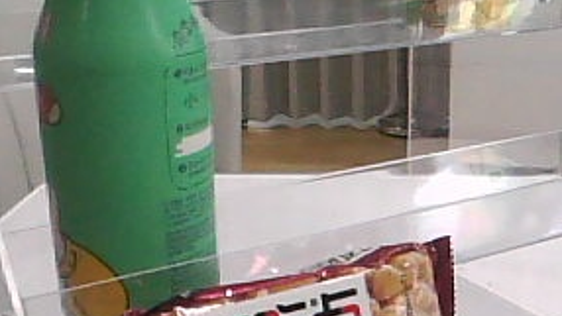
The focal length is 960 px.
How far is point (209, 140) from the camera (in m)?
0.387
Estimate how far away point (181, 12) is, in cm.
36.7
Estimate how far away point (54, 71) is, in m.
0.357
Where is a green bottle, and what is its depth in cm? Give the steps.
Position in the image: (120, 42)
Edge pixels: (36, 60), (202, 45)
Span in the image = √((202 − 36)² + (60 − 45)²) = 167 px
True span ≈ 6.1 cm
Depth = focal length × true span ÷ span in the image = 960 × 6.1 ÷ 167 = 35.1 cm
